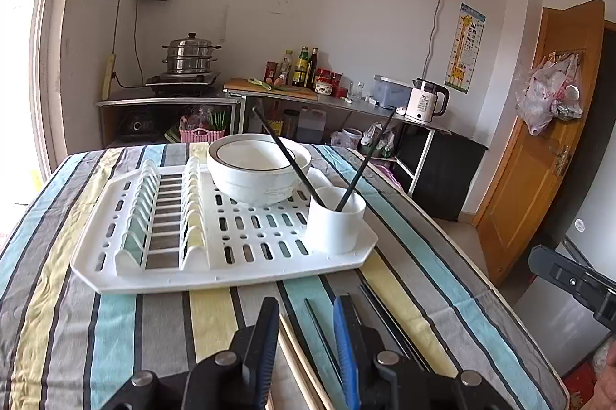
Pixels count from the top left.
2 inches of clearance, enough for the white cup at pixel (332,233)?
No.
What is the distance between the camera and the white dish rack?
13.1 inches.
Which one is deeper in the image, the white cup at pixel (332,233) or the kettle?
The kettle.
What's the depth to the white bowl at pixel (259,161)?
16.9 inches.
